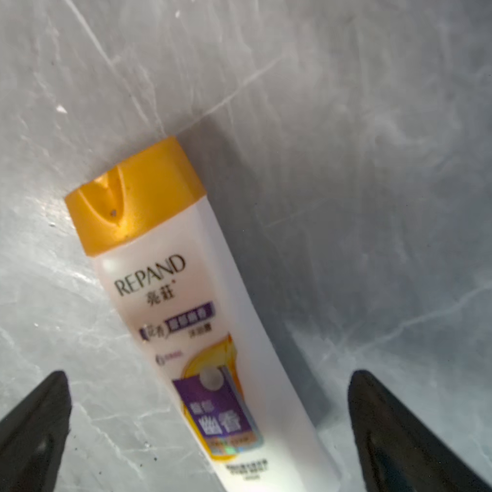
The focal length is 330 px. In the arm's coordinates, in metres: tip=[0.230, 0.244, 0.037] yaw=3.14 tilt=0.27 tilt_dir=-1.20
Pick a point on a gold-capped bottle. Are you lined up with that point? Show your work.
Gold-capped bottle: pixel (196, 322)
Where the gripper would land: (211, 388)
Offset right in the picture ≈ -0.005 m
Offset up in the picture ≈ 0.019 m
Picture right, in the arm's axes = (cos(yaw), sin(yaw)) = (cos(3.14), sin(3.14)) = (-1.000, 0.002)
Picture up, in the arm's axes = (-sin(yaw), cos(yaw)) = (-0.002, -1.000)
Move = offset right · picture right + offset up · picture up = -0.005 · (-1.000, 0.002) + 0.019 · (-0.002, -1.000) = (0.005, -0.019) m
Target = tip + move = (0.230, 0.244) + (0.005, -0.019) = (0.235, 0.225) m
Distance to move = √(0.005² + (-0.019)²) = 0.01965 m
Lined up (within 0.02 m)? 0.01965 < 0.02, so yes
